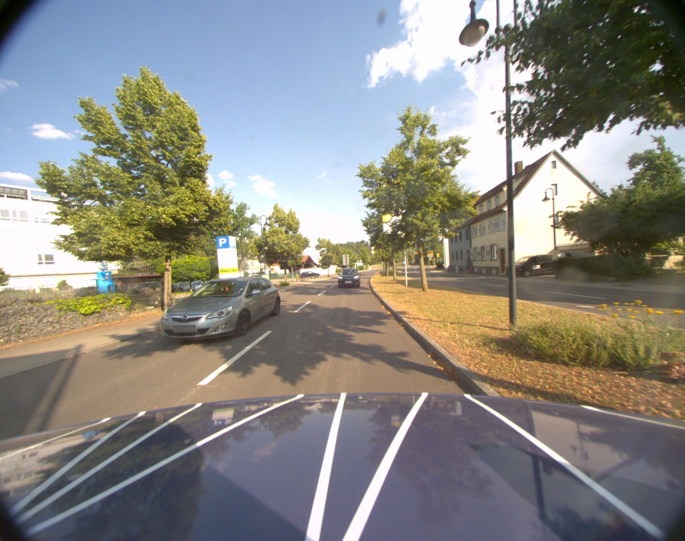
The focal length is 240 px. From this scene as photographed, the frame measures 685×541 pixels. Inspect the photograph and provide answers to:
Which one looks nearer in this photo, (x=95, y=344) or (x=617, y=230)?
(x=95, y=344)

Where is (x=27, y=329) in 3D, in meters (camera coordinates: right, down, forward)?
(-7.88, 1.39, 5.99)

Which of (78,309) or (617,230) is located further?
(617,230)

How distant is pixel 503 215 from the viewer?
82.2 ft

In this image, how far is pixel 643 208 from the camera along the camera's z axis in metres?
14.0

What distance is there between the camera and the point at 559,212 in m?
19.2

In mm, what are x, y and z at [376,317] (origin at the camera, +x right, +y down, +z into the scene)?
(1125, 1525, 8225)

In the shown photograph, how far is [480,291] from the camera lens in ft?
46.5

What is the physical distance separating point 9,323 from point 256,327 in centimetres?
554

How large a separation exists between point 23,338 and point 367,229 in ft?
71.6

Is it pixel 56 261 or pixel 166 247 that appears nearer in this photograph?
pixel 166 247

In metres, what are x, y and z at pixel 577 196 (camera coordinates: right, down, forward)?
(22.59, -7.45, 23.28)

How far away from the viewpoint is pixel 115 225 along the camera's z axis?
7752 mm

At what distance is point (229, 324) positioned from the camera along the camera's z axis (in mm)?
5461

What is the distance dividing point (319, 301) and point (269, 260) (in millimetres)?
12878

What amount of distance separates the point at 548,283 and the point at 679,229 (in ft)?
22.1

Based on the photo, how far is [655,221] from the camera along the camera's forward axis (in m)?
14.2

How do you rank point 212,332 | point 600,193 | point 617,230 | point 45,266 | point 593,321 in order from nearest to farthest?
point 212,332 → point 593,321 → point 617,230 → point 600,193 → point 45,266

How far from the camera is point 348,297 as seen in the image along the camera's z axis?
14114 mm

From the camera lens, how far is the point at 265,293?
787cm

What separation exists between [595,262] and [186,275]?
96.8ft

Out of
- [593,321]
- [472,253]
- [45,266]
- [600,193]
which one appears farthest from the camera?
[45,266]

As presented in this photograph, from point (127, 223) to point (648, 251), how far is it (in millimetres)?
28672
